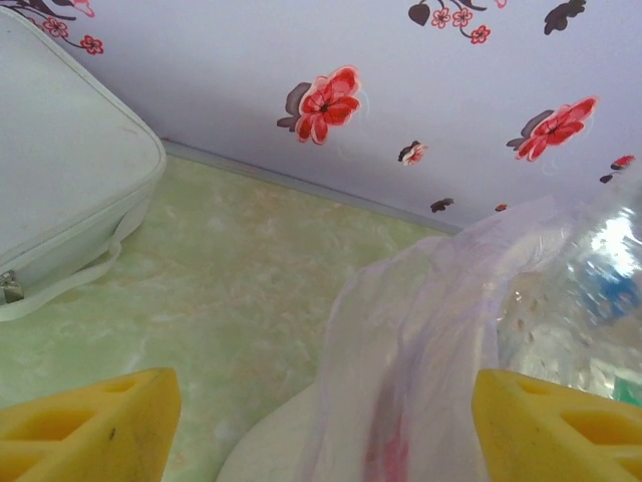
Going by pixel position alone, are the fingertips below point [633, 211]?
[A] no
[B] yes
B

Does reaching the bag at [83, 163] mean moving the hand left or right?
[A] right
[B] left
B

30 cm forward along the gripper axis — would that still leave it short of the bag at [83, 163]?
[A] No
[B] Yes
A

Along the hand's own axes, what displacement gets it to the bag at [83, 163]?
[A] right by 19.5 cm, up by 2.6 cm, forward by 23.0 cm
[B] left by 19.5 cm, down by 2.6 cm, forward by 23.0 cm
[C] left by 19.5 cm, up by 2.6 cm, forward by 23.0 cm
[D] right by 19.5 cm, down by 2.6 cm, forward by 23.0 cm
B

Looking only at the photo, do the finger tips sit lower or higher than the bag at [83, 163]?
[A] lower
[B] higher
A

